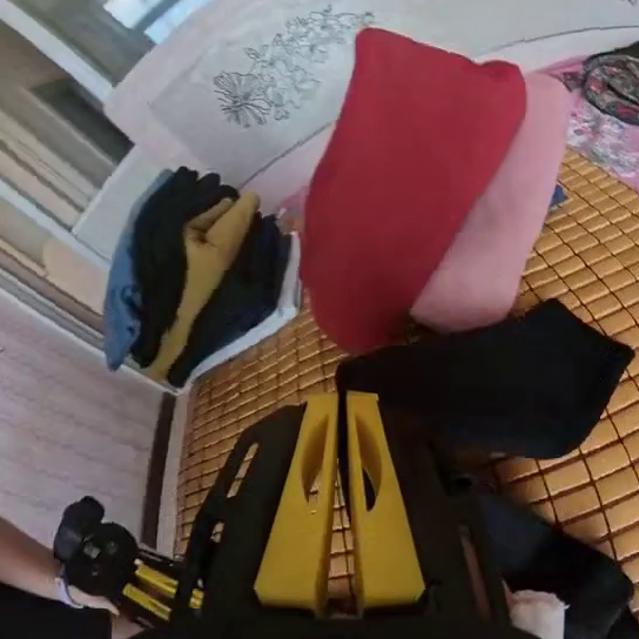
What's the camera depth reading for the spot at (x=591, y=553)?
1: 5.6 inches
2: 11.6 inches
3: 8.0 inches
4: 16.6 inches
1
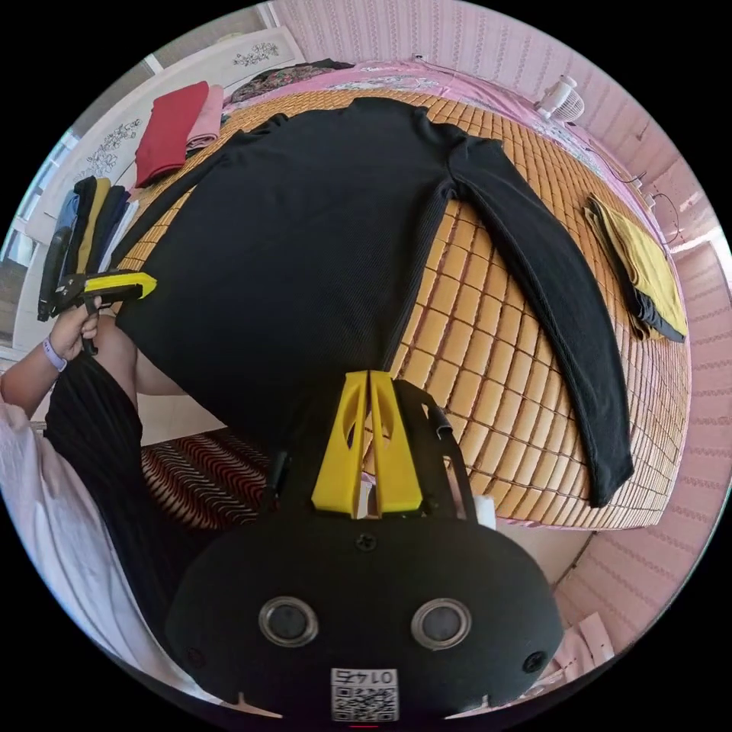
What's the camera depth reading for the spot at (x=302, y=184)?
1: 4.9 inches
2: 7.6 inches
2
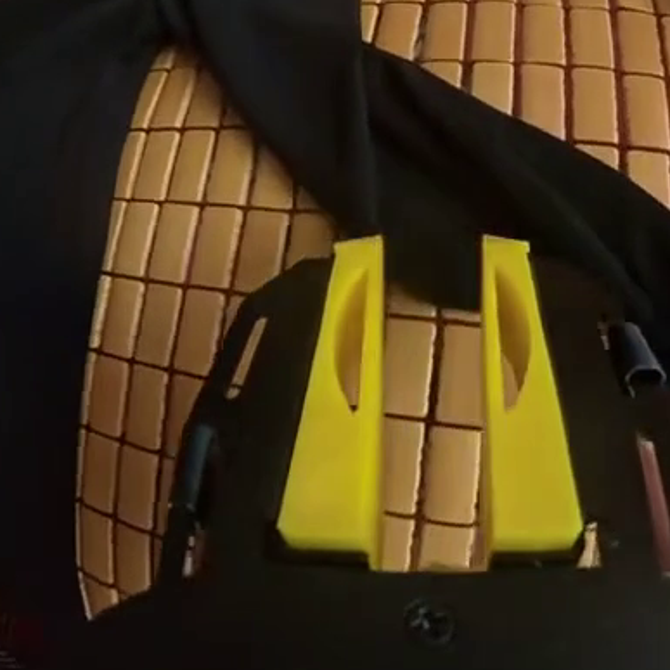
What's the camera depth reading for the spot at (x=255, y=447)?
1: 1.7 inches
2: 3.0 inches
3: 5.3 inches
2
